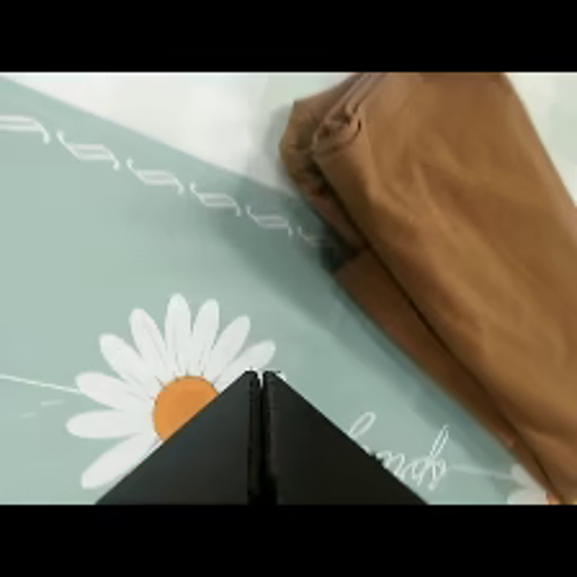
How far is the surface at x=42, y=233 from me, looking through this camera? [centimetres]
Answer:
I'd estimate 28.3 cm.
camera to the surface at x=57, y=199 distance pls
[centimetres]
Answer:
Its depth is about 28.7 cm.
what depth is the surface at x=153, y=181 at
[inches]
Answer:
Approximately 12.3 in.
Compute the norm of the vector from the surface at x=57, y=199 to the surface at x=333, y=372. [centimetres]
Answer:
That's roughly 17.9 cm.
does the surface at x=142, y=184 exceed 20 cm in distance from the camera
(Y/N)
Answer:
Y
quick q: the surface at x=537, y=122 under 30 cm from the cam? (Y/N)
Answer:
N
